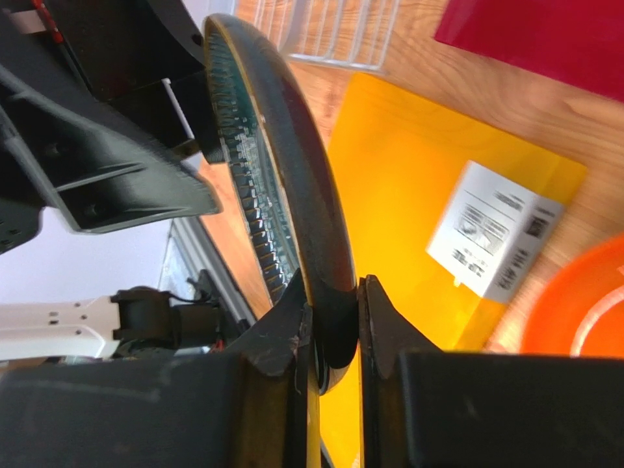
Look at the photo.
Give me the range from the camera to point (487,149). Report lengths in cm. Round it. approx. 26 cm
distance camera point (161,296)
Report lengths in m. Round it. approx. 0.57 m
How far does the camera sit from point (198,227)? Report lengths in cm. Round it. approx. 74 cm
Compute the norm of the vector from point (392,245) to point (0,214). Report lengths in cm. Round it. approx. 27 cm
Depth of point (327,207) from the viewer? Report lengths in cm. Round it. approx. 10 cm
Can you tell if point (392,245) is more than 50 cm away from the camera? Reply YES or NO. NO
